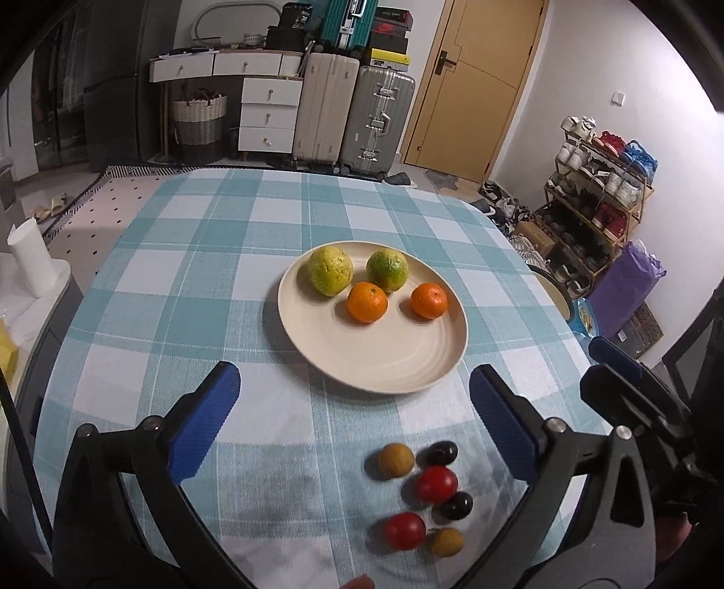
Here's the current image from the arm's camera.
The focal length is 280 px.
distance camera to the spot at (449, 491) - 6.7 in
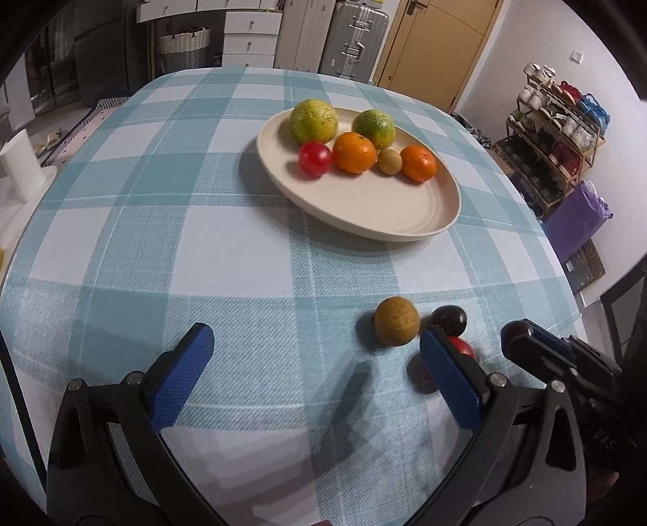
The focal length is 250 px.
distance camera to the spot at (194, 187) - 8.0 in
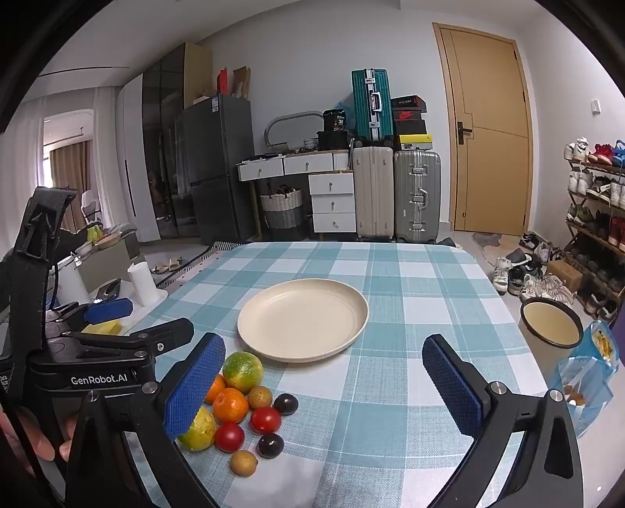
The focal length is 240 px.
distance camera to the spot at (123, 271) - 38.8 in
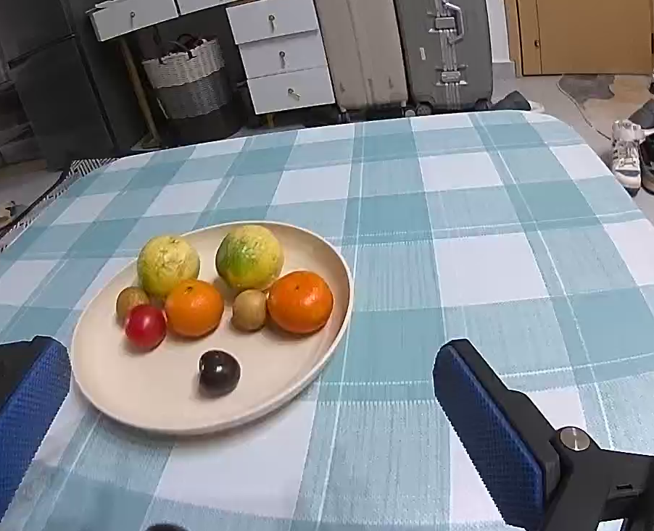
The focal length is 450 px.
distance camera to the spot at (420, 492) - 7.8 in
